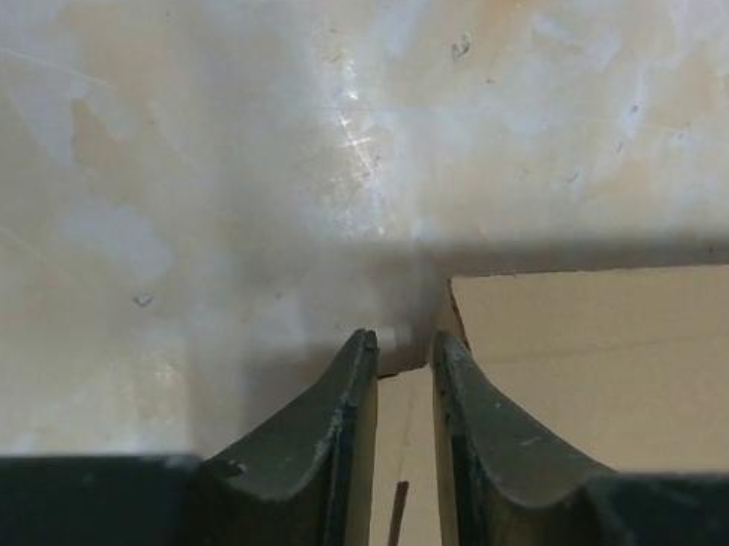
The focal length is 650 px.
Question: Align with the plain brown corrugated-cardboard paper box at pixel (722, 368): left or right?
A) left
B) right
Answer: B

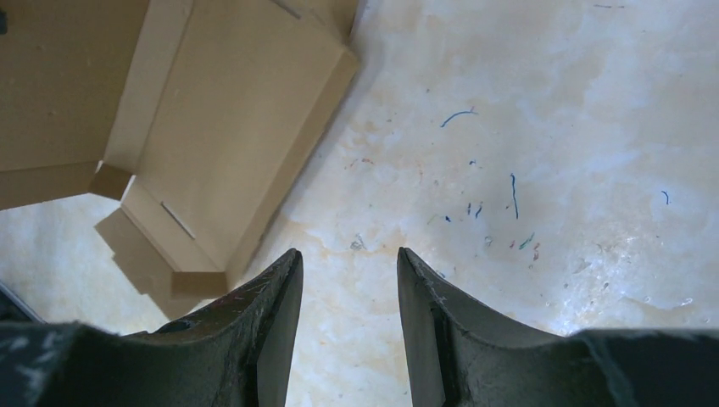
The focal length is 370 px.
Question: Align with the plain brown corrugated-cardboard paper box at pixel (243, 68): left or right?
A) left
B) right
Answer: A

